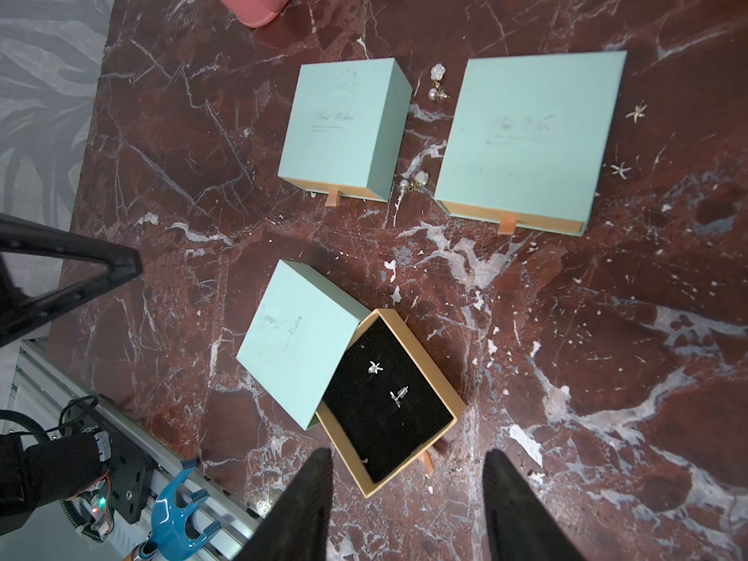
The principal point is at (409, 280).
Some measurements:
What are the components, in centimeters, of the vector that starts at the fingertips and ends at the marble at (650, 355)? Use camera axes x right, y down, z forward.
[14.4, -1.0, 9.1]
